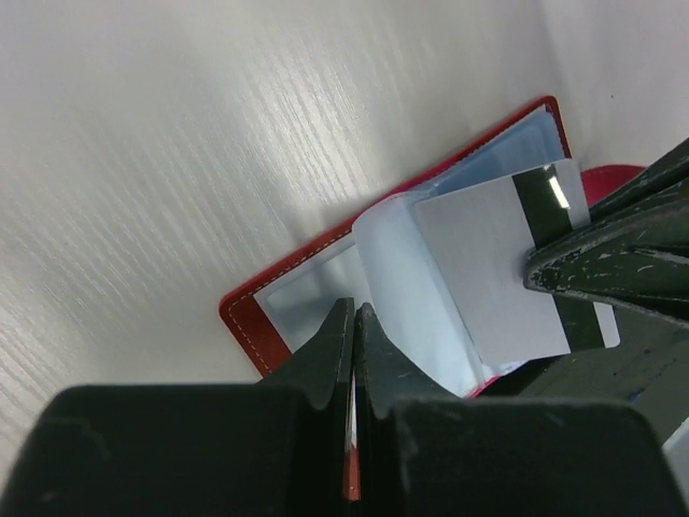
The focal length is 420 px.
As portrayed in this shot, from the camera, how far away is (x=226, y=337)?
14.1 cm

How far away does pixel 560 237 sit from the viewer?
142 millimetres

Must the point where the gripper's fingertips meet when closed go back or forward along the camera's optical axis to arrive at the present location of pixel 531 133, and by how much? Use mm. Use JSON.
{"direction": "forward", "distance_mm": 25}

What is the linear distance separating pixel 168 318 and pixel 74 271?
0.03 metres

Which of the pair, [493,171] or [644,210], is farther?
[493,171]

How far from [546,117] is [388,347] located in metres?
0.14

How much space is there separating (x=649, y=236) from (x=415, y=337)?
0.271 feet

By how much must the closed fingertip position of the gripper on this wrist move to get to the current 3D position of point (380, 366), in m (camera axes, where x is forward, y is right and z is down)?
(-0.062, 0.005, 0.003)

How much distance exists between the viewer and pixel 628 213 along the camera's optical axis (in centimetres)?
12.4

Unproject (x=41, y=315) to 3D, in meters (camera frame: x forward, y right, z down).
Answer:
(0.117, -0.087, 0.016)

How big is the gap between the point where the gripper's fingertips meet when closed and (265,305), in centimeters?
3.1

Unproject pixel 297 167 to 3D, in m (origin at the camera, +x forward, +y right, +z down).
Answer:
(0.139, -0.017, -0.030)

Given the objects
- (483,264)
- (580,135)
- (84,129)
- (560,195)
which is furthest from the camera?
(580,135)

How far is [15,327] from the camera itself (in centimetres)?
11.5

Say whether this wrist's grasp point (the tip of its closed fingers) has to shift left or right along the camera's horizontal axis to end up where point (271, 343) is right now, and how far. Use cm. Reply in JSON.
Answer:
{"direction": "left", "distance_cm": 2.8}

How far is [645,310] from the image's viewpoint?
13.6cm

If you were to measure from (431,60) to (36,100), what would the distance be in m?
0.12

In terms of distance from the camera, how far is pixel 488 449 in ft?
0.10

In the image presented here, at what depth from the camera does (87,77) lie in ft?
0.36

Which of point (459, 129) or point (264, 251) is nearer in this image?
point (264, 251)

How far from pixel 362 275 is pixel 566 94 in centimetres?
12.3

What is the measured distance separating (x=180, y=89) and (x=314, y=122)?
42mm

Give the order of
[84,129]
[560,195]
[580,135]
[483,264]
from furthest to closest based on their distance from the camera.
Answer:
[580,135] → [483,264] → [560,195] → [84,129]

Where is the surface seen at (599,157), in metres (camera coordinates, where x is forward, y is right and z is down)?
(0.198, 0.118, -0.048)

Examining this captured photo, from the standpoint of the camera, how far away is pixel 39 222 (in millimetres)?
113

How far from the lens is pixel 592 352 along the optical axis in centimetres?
22.3

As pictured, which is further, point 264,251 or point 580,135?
point 580,135
